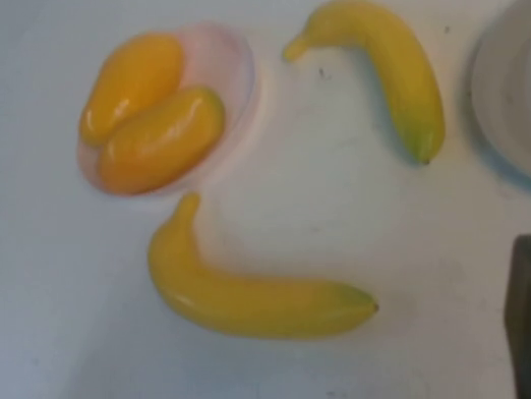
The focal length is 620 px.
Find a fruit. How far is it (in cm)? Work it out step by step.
Position in the image: (140, 72)
Endpoints: (80, 116), (180, 44)
Apparent size = √((180 - 80)² + (116 - 44)²) = 123 px
Actual size ≈ 10.8 cm
Depth = focal length × actual size / apparent size = 620 × 10.8 / 123 = 54.4 cm
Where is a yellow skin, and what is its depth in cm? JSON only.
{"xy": [222, 301], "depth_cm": 39.2}
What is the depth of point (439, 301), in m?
0.37
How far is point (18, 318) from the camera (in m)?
0.53
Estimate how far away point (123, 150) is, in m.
0.49
